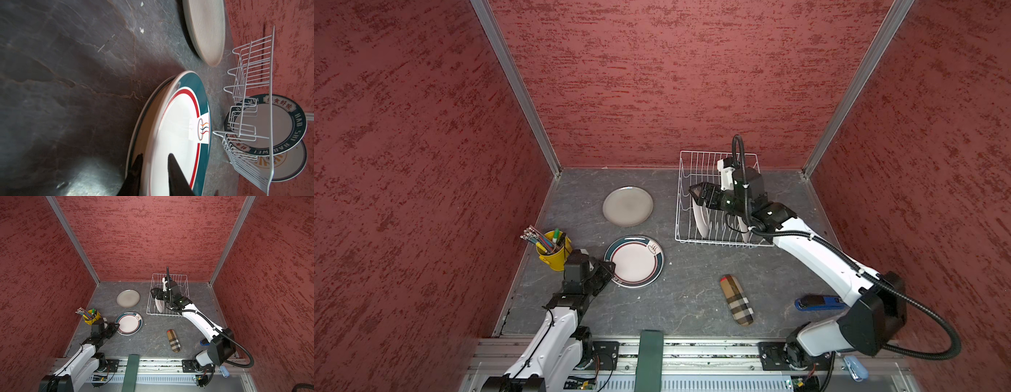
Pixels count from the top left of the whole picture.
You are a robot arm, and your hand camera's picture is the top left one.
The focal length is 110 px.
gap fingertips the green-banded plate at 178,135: 81 mm
